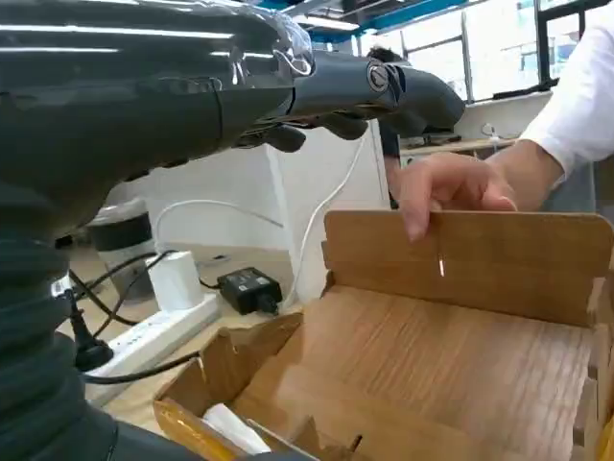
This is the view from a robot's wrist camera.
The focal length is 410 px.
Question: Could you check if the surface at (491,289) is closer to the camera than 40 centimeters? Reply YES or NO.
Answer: YES.

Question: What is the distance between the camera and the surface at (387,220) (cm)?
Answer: 27.3 centimeters.

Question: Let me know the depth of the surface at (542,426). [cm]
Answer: 17.6 centimeters.

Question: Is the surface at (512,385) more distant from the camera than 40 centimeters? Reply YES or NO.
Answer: NO.

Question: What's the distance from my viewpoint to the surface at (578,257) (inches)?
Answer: 7.8 inches.

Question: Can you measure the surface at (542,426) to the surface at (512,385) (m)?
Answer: 0.025 meters.

